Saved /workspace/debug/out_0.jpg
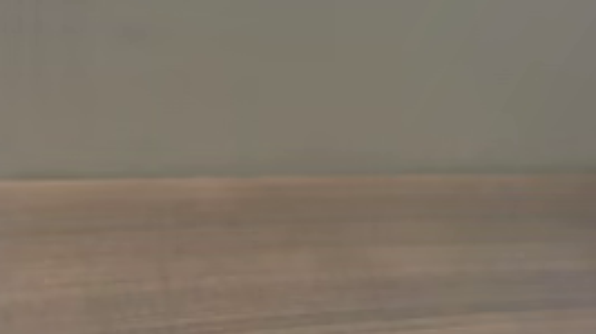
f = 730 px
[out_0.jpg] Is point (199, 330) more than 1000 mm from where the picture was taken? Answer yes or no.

no

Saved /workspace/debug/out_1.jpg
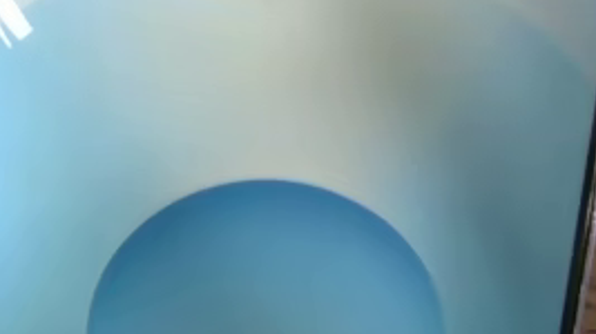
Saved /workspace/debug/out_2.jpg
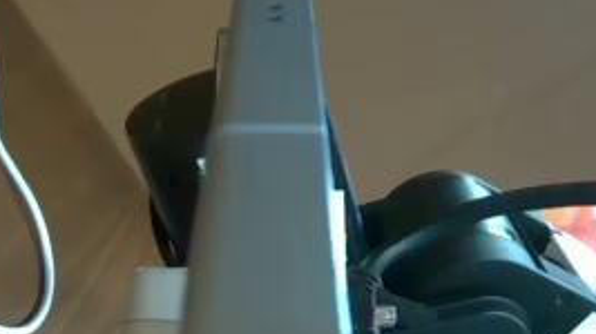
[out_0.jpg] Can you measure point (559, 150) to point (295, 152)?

269 mm

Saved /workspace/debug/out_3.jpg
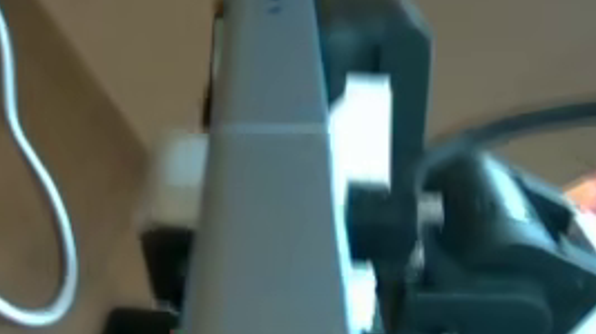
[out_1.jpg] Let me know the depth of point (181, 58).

70 mm

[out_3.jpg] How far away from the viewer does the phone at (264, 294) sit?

68 mm

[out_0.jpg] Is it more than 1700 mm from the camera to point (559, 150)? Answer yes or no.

no

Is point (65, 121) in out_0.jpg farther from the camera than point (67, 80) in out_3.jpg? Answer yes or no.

no

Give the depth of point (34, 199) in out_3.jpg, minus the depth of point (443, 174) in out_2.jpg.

326 mm

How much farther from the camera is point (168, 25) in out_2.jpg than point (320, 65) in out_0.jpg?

211 mm

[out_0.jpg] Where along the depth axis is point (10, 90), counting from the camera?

575 mm

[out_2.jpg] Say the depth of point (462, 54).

847 mm

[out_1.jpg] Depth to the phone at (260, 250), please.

74 mm

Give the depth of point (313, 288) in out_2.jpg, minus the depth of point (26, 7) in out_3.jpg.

-739 mm

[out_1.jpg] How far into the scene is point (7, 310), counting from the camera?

73 mm

